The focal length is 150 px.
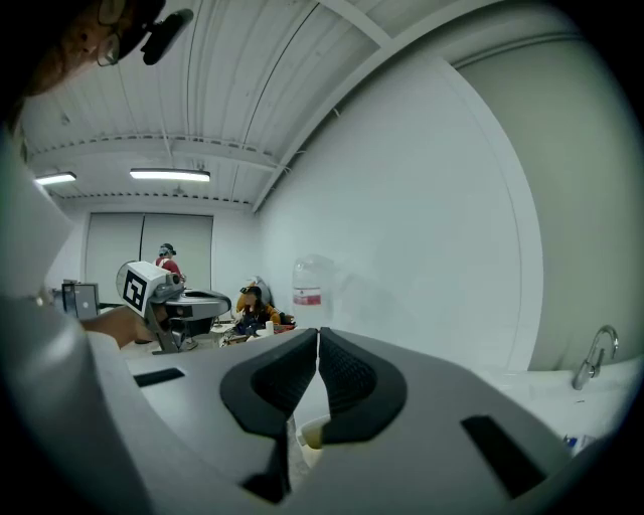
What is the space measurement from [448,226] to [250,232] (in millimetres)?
3853

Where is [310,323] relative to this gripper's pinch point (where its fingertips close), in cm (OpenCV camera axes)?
(-6.6, 35.8, 75.3)

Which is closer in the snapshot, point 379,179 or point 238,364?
point 238,364

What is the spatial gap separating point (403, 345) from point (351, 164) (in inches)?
49.03

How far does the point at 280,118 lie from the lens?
130.8 centimetres

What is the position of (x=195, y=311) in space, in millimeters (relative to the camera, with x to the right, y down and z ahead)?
(-198, 88, 188)

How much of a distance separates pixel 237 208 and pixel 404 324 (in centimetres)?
399.8

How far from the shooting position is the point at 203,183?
91.34 inches

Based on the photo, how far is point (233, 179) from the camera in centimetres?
240.2

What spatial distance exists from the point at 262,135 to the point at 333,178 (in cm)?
123.1

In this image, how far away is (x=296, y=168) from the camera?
186.4 centimetres

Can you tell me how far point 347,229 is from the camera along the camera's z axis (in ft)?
3.533

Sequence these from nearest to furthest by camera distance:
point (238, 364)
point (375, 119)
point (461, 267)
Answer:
point (238, 364) → point (461, 267) → point (375, 119)

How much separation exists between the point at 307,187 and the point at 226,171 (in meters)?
1.685

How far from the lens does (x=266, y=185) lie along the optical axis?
2412 mm

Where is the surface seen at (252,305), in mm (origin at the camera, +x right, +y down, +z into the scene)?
(-886, 635, 1753)

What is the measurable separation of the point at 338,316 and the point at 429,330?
675mm

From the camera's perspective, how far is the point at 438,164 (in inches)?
21.71

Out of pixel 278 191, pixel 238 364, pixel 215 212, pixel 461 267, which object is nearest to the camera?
pixel 238 364

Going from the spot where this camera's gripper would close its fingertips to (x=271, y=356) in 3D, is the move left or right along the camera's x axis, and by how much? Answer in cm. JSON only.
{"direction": "left", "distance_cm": 1.7}

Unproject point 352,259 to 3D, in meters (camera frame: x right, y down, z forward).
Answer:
(0.207, 0.029, 1.029)

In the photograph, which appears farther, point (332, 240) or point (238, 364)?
point (332, 240)

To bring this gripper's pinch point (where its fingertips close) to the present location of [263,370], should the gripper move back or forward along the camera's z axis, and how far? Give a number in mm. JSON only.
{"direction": "back", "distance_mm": 54}

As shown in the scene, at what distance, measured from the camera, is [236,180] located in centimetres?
245.2

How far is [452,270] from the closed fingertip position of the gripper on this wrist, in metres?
0.700

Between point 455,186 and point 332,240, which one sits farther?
point 332,240

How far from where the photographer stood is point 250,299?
1733mm
